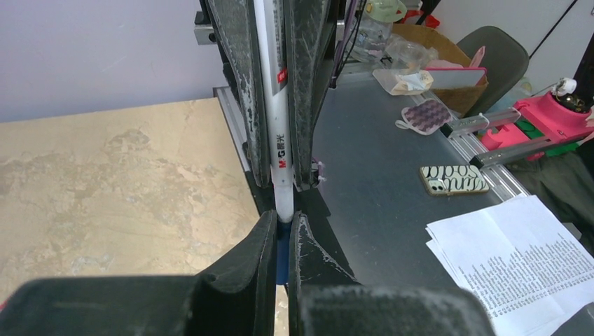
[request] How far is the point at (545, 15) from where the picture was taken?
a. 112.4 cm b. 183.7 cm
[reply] b
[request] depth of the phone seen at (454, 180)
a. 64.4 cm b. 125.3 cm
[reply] a
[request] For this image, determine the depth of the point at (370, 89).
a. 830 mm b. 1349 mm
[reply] a
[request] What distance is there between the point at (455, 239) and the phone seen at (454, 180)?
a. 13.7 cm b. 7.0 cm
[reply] a
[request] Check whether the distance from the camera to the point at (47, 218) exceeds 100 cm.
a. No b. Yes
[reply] a
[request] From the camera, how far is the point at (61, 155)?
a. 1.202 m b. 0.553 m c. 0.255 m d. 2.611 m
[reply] b
